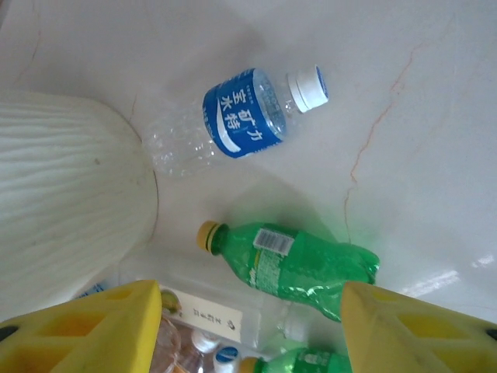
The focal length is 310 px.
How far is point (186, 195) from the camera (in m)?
0.337
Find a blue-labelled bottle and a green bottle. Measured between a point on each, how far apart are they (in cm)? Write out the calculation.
Blue-labelled bottle: at (232, 121), depth ≈ 22.6 cm
Green bottle: at (290, 260), depth ≈ 24.0 cm
Gap across the image ≈ 11.5 cm
Depth gap = 24.0 - 22.6 = 1.4 cm
Straight-line distance = sqrt(gap across the image^2 + depth gap^2) = sqrt(11.5^2 + 1.4^2) = 11.6 cm
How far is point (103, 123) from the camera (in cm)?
31.1
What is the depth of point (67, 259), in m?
0.246
